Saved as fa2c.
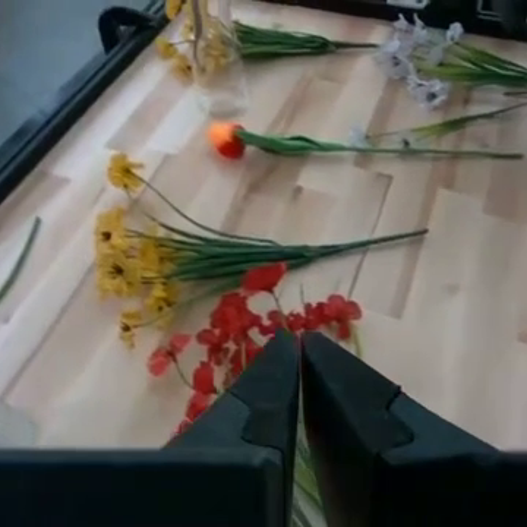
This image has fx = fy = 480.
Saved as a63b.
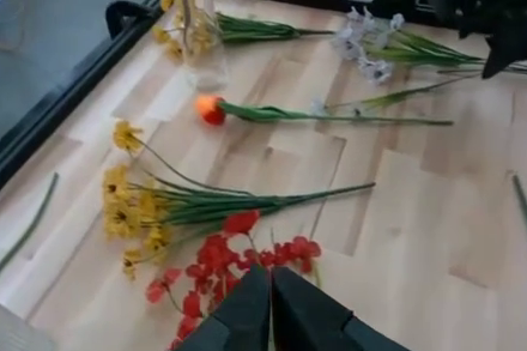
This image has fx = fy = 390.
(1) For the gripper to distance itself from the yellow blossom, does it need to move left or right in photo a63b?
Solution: Right
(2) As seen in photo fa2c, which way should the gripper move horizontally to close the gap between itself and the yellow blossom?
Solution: Left
